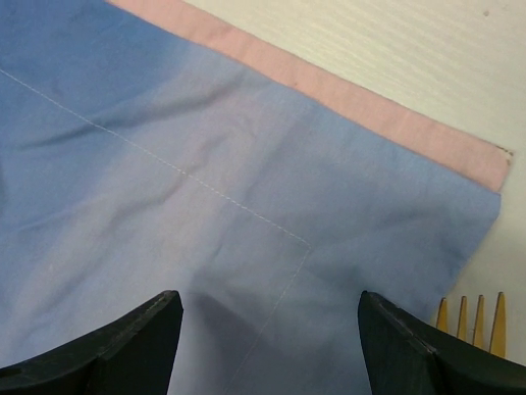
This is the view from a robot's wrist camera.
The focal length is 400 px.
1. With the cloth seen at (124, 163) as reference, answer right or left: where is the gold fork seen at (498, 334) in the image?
right
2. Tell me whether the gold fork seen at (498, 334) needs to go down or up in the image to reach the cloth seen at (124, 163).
up
